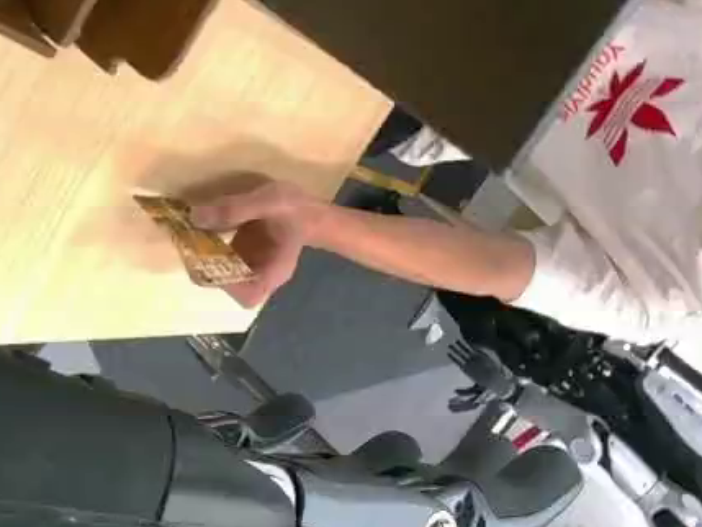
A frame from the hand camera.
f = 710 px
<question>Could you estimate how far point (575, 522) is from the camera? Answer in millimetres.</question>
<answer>around 6765 millimetres</answer>
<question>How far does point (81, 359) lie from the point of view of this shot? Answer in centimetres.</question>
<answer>around 182.9 centimetres</answer>
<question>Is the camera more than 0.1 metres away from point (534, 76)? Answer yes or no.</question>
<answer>yes</answer>
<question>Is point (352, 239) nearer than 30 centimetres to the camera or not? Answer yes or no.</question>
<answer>no</answer>
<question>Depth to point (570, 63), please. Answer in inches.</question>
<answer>around 10.2 inches</answer>
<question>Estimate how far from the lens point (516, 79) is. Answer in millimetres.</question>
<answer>around 273 millimetres</answer>
